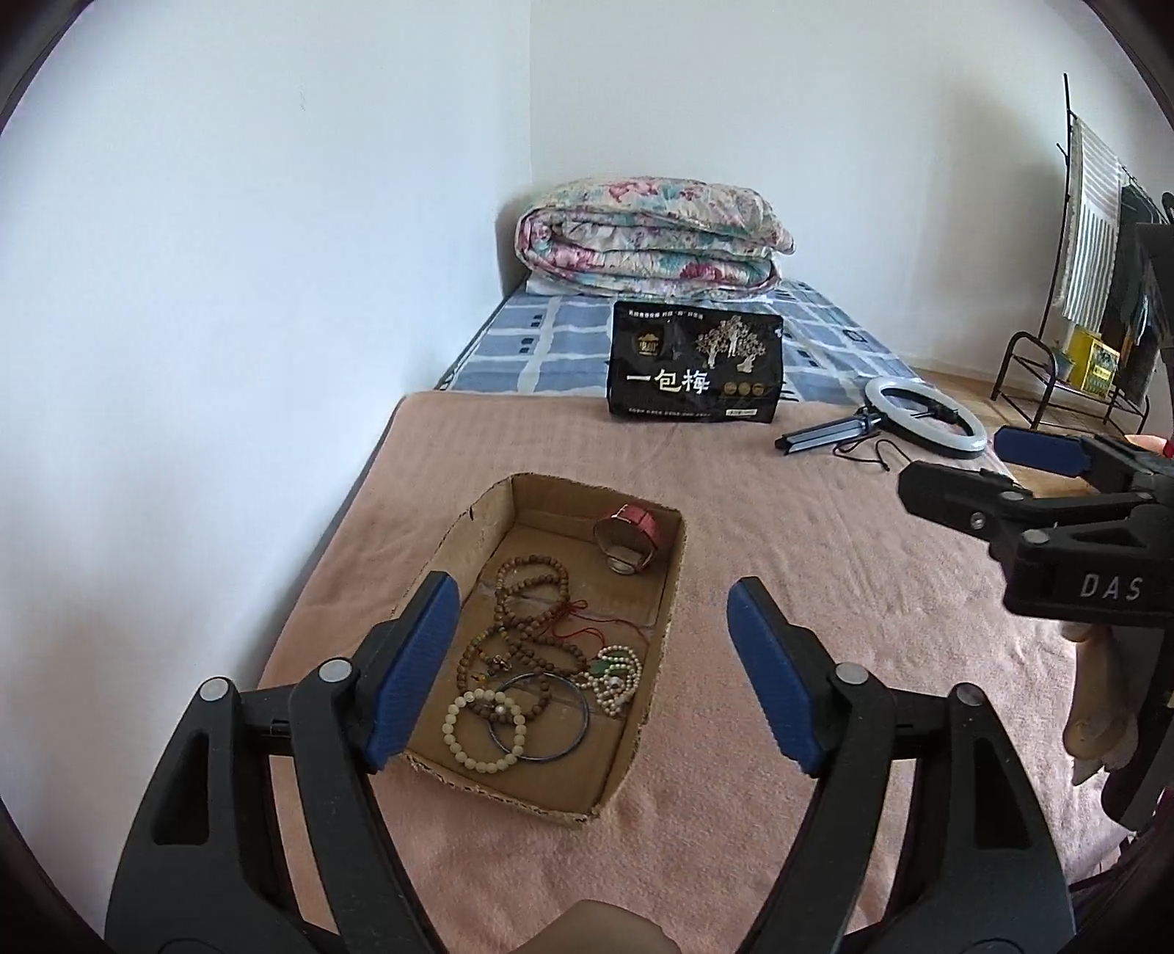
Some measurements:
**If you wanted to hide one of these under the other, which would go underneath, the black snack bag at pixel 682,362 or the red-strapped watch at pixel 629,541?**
The red-strapped watch

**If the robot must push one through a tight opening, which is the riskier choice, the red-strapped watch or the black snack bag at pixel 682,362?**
The black snack bag

